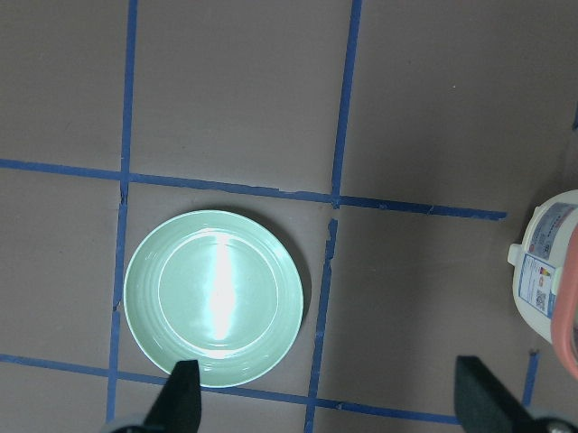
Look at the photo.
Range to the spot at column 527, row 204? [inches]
17.9 inches
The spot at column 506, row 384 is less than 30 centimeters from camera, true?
no
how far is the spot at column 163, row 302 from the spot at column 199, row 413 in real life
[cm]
36.3 centimeters
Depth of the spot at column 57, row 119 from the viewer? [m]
0.478 meters
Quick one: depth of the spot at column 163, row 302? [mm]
490 millimeters
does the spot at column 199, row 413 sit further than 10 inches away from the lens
no
